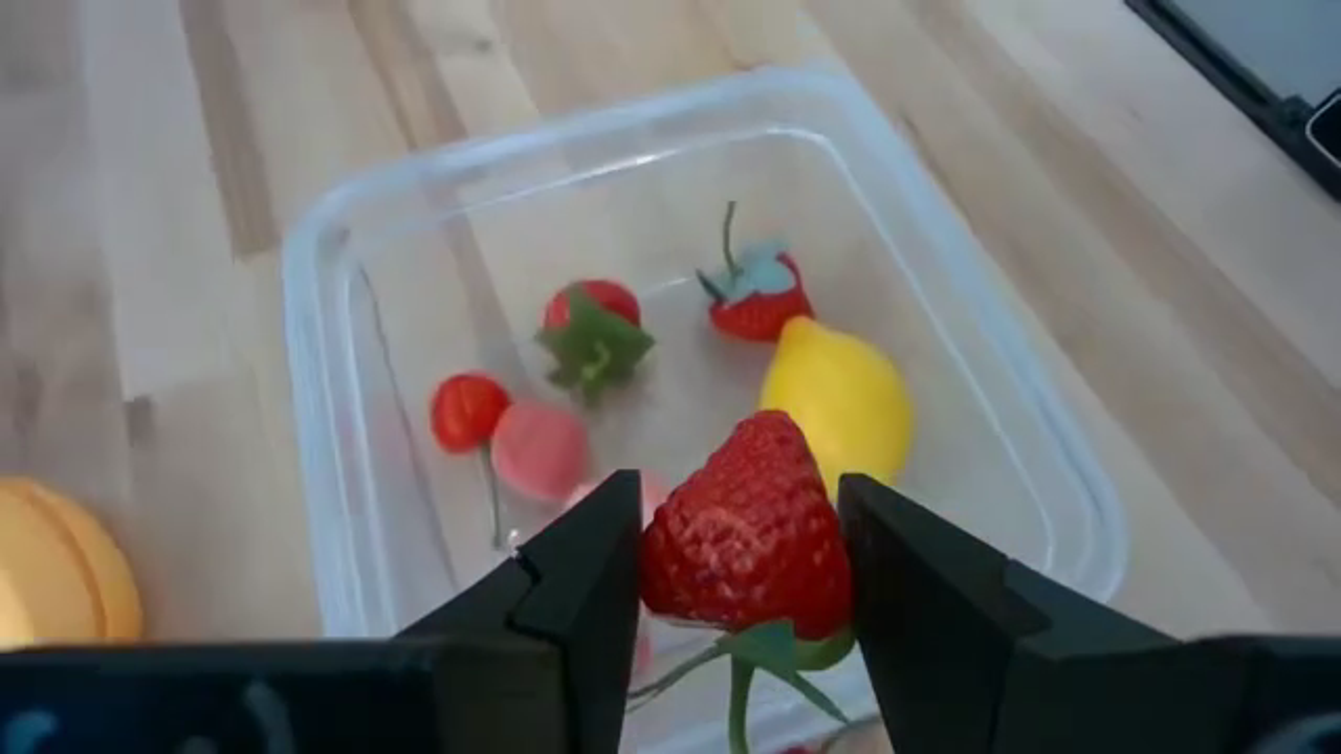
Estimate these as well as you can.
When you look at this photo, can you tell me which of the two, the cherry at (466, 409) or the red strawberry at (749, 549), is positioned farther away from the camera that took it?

cherry

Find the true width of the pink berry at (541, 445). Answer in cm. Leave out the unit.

2.7

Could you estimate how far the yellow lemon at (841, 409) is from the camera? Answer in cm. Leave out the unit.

18.7

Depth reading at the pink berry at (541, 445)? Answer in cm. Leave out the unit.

19.6

